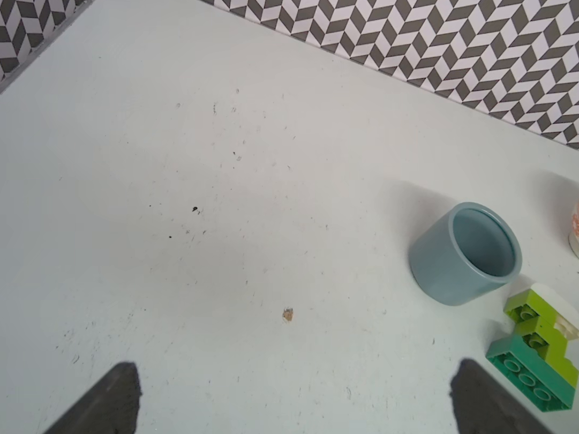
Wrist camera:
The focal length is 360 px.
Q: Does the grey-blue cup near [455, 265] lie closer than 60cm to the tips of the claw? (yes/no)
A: yes
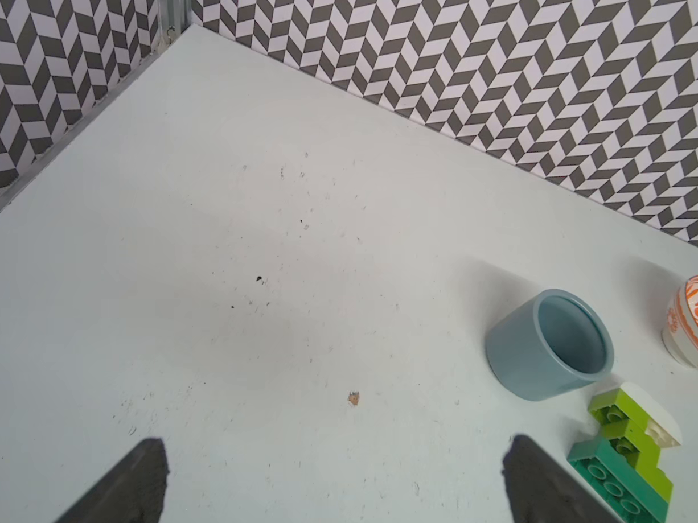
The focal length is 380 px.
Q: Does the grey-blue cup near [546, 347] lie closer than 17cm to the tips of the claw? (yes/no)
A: no
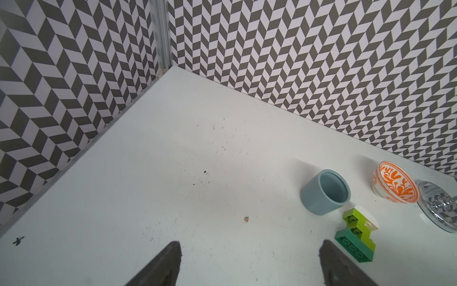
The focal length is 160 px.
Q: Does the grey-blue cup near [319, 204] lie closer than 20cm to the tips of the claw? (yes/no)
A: no
